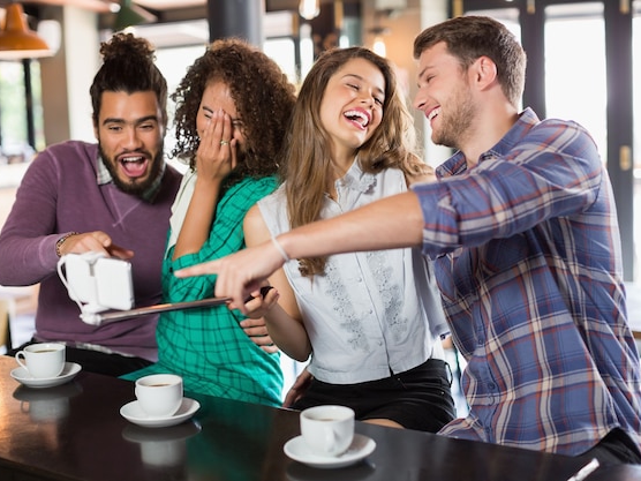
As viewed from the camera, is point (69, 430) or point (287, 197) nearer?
point (69, 430)

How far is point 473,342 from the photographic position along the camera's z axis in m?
1.98

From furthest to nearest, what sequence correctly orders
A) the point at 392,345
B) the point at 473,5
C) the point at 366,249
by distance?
1. the point at 473,5
2. the point at 392,345
3. the point at 366,249

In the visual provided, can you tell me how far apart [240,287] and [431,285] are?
967mm

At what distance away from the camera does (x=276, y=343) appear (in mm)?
2276

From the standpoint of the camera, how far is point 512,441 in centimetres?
178

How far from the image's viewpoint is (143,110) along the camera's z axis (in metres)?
2.64

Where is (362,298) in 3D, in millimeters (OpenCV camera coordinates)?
(112, 153, 2230)

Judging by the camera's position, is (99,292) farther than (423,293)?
No

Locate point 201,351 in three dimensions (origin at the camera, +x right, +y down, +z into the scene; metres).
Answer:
(-0.34, 0.31, 2.37)

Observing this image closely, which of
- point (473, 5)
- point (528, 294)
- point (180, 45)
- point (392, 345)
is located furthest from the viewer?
point (180, 45)

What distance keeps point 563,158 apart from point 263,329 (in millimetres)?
1053

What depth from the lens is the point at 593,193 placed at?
159cm

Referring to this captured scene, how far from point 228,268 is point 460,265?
66 centimetres

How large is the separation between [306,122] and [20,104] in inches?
411

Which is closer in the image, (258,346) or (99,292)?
(99,292)

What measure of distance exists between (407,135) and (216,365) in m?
0.85

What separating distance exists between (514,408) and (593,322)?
24 centimetres

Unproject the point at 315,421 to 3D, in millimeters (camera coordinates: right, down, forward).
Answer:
(-8, 296, 1374)

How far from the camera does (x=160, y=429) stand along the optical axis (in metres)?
1.63

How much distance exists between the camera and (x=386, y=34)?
766 centimetres

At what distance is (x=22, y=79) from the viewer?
11.6m

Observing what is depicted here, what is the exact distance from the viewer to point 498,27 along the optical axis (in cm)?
198
